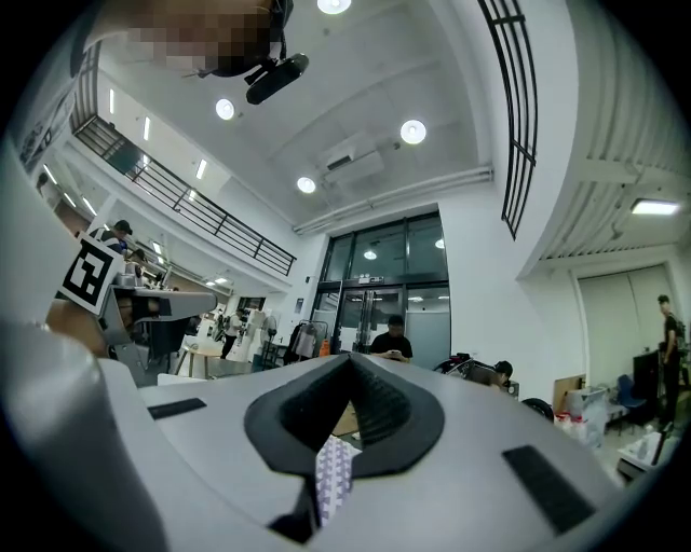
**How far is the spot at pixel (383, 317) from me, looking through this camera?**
Approx. 3.28 m

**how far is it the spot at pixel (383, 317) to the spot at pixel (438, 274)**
Approx. 1.40 m

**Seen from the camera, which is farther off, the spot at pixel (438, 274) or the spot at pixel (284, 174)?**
The spot at pixel (284, 174)

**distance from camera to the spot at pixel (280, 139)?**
Approx. 3.08 m

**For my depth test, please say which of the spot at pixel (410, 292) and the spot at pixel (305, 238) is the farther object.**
The spot at pixel (305, 238)

